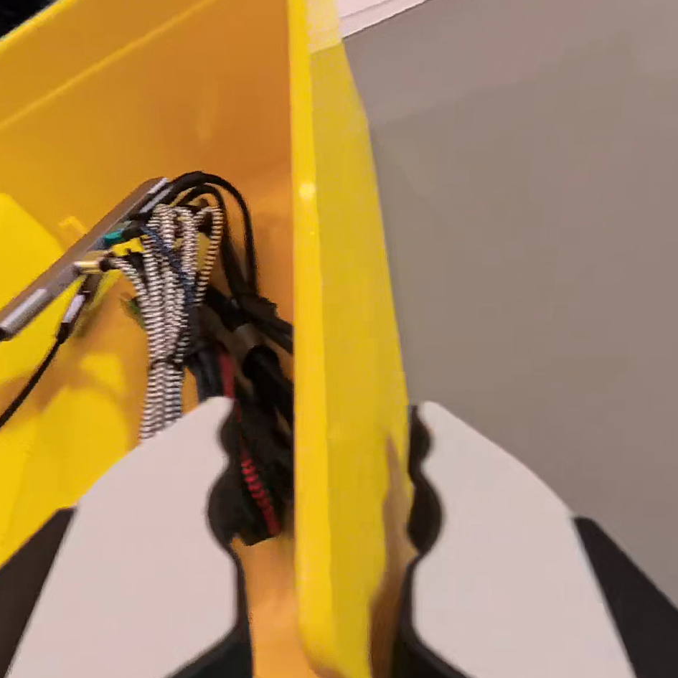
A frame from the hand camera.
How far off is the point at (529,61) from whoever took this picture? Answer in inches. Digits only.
11.2
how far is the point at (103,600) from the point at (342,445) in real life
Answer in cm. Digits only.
4.2
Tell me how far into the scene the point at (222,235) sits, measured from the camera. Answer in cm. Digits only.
25.8
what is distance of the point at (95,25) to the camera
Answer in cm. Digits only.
27.1
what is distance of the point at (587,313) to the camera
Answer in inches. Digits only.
7.5
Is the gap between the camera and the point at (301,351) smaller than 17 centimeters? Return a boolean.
true
